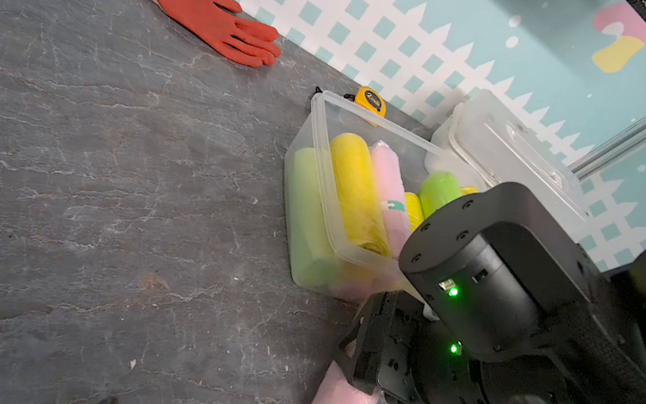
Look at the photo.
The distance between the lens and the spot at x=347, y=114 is 0.451 metres.
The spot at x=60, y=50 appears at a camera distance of 0.364 metres.
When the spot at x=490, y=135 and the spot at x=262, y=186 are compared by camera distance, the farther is the spot at x=490, y=135.
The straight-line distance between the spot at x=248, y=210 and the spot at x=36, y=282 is 0.190 metres.
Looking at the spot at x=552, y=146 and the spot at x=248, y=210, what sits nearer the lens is the spot at x=248, y=210.
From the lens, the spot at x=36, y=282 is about 0.259 metres away.
